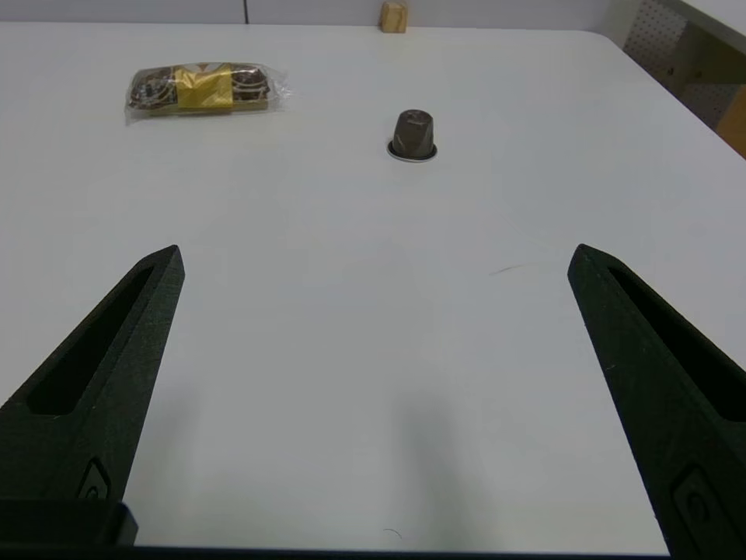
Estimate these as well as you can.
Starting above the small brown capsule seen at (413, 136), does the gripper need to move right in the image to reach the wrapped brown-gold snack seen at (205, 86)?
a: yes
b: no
b: no
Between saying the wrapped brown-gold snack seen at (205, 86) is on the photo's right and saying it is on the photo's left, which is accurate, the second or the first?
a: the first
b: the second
b: the second
